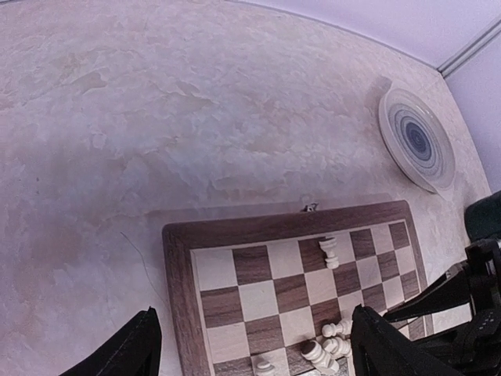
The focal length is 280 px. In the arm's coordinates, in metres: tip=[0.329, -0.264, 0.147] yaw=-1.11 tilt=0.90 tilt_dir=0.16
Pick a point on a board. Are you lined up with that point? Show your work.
Board: pixel (264, 291)
Spot straight below the gripper: (202, 310)
Offset right in the picture ≈ 0.051 m
Offset up in the picture ≈ 0.015 m
Picture right, in the arm's axes = (cos(yaw), sin(yaw)) = (cos(-1.11), sin(-1.11)) = (0.445, -0.896)
Picture up, in the arm's axes = (-sin(yaw), cos(yaw)) = (0.896, 0.445)
Move = offset right × picture right + offset up × picture up = 0.051 × (0.445, -0.896) + 0.015 × (0.896, 0.445) = (0.036, -0.039) m
Goal = tip + move = (0.329, -0.264) + (0.036, -0.039) = (0.365, -0.303) m
Distance to move = √(0.036² + (-0.039)²) = 0.053 m
Lined up (within 0.02 m)? 0.053 ≥ 0.02, so no
